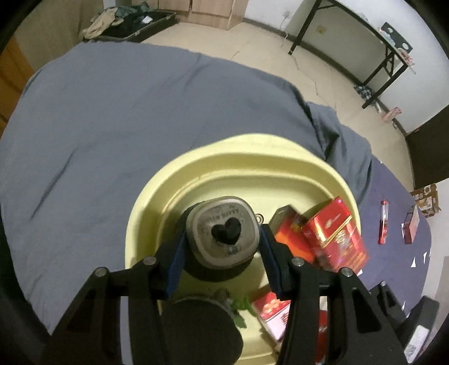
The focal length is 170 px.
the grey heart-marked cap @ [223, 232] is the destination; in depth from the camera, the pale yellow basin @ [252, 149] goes closer
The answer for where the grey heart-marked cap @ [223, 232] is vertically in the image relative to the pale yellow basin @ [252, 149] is down.
